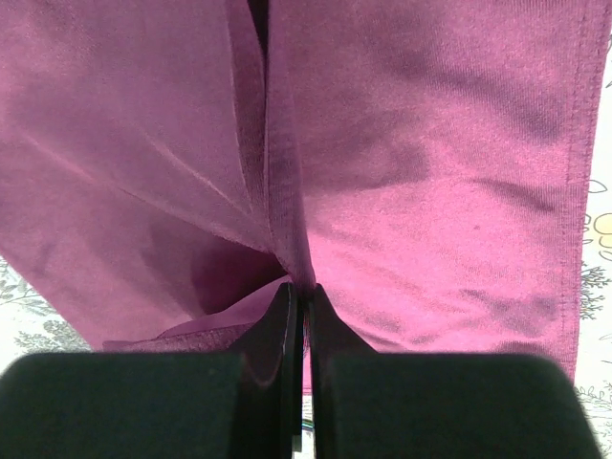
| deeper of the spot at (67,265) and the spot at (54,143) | The spot at (67,265). |
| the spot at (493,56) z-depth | 11.5 centimeters. |
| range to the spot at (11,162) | 18.2 centimeters. |
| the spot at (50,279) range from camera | 22.6 centimeters. |
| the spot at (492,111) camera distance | 12.5 centimeters. |
